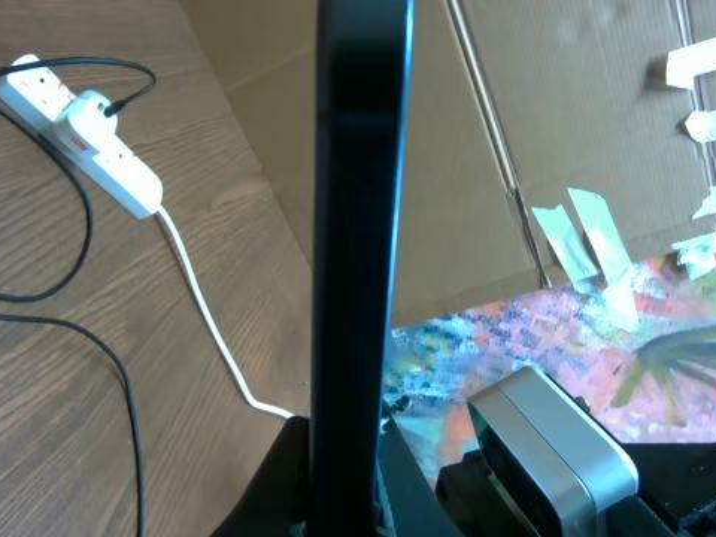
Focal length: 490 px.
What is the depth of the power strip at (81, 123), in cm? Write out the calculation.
Real size ≈ 19.1 cm
Endpoints: (22, 72), (162, 193)
Size in the image = sqrt((162 - 22)^2 + (193 - 72)^2) = 185 px
Distance = focal length * real size / size in the image = 490 * 19.1 / 185 = 50.6 cm
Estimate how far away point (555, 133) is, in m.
0.869
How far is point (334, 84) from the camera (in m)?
0.053
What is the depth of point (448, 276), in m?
1.020
